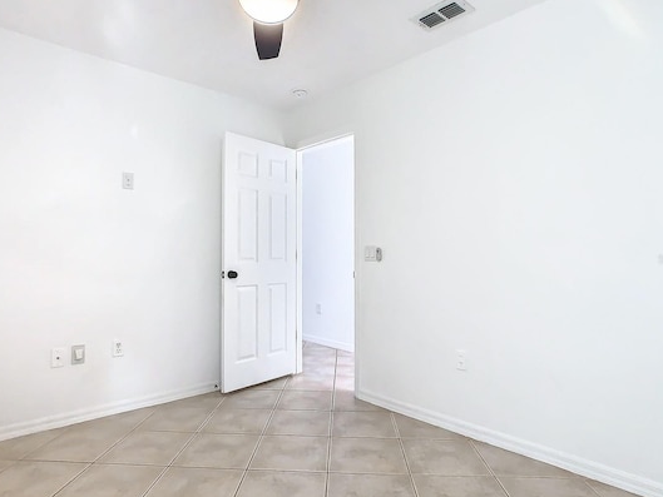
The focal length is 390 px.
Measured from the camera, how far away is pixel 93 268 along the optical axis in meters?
2.47

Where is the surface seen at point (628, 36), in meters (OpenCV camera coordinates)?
(1.34, -0.96, 1.90)

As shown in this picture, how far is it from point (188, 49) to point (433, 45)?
5.07 ft

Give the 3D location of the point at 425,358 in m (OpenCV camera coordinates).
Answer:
(0.61, 0.72, 2.58)

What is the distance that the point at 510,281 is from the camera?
223 cm

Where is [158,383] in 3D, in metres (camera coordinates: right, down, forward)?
(-1.26, 0.99, 2.74)

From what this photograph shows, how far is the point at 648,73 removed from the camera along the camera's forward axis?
1853mm

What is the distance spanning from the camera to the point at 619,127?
6.27 feet

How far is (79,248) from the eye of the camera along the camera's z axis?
241cm

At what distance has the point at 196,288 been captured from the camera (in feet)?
9.79

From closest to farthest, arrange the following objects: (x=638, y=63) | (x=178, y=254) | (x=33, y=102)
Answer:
(x=638, y=63) → (x=33, y=102) → (x=178, y=254)

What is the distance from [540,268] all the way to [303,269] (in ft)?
10.5

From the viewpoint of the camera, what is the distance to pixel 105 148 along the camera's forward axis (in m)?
2.55

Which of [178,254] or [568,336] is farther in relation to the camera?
[178,254]

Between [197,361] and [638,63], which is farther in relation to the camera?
[197,361]

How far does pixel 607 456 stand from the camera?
1902 millimetres

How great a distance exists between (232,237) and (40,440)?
1.75m

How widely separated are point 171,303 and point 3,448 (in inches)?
48.9

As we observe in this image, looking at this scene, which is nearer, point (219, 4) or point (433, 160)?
point (219, 4)

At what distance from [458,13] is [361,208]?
133 centimetres

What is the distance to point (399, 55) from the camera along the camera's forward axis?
8.66 ft

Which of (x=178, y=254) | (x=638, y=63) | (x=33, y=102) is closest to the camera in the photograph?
(x=638, y=63)

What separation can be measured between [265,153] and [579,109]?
217 centimetres
